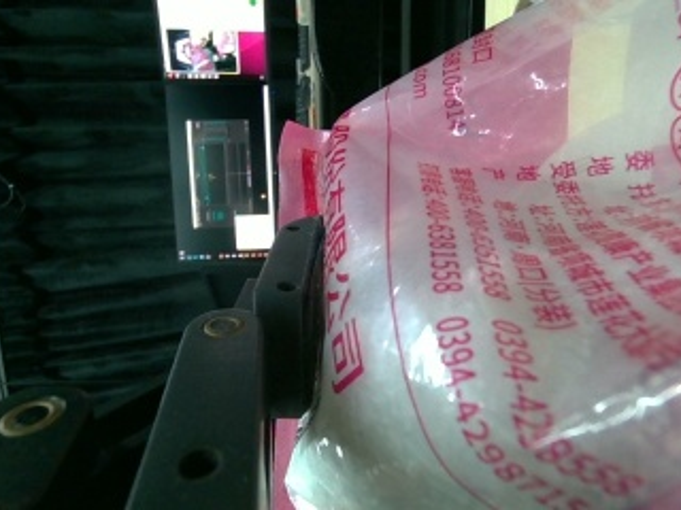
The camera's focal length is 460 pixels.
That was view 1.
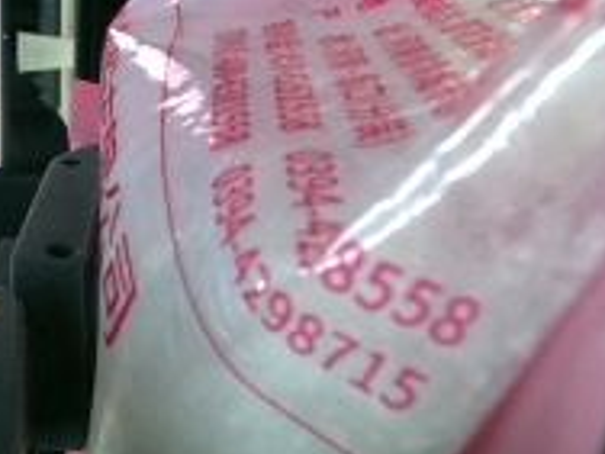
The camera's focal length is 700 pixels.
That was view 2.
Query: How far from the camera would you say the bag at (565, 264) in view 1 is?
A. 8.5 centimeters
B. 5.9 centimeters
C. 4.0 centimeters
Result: A
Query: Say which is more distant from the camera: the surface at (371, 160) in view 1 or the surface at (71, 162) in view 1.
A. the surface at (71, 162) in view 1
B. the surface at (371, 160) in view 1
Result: A
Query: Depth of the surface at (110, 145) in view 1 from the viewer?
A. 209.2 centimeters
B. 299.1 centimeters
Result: A
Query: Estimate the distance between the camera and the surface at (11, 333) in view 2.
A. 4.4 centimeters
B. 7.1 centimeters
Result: B
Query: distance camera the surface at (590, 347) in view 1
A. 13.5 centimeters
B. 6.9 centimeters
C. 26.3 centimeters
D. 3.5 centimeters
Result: B
